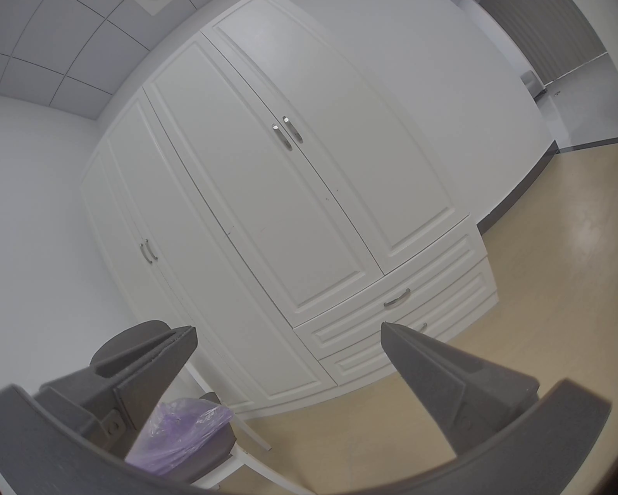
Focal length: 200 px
Answer this for the image: the point at (179, 348) closer to the camera than the point at (157, 266)? Format: JSON
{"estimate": true}
The point at (257, 192) is how far from the camera? [m] Format: JSON
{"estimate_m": 0.671}
How far does the point at (276, 59) lie from the point of view of this shot? [m] Format: JSON
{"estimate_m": 0.558}
The point at (255, 350) is how far from the camera? [m] Format: JSON
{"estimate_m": 0.807}
Tell me how far into the scene the point at (396, 388) sits, measured from the camera. [m] Format: JSON
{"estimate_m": 0.715}
How far back from the lens is the point at (243, 372)? [m] Format: JSON
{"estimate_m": 0.842}
